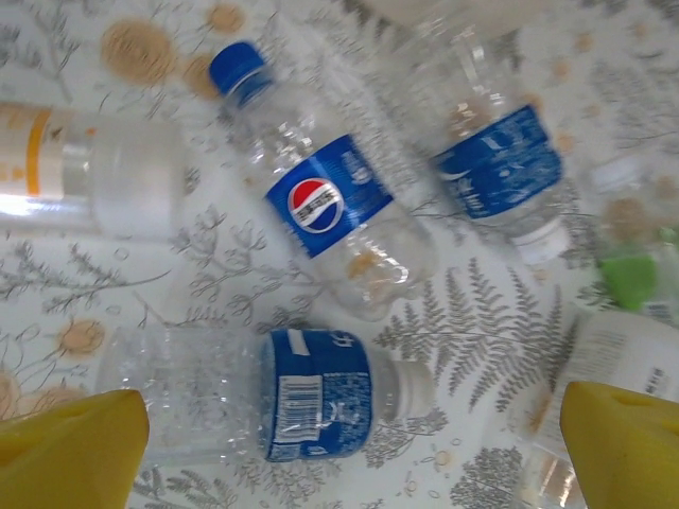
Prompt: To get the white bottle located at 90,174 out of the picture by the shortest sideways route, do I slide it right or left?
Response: Left

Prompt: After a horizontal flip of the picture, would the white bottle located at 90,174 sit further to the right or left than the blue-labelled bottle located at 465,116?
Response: Right

